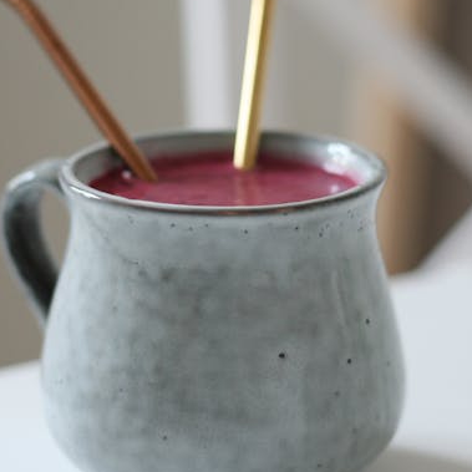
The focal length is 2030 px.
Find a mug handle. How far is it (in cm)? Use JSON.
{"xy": [30, 233], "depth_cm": 57.5}
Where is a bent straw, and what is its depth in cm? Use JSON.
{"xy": [40, 33], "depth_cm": 53.0}
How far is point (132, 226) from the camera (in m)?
0.52
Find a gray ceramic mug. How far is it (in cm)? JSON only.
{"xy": [213, 334], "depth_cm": 51.7}
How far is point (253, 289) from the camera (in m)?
0.52
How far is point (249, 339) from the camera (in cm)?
51.7
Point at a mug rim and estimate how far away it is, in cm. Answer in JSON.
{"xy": [222, 141], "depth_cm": 57.9}
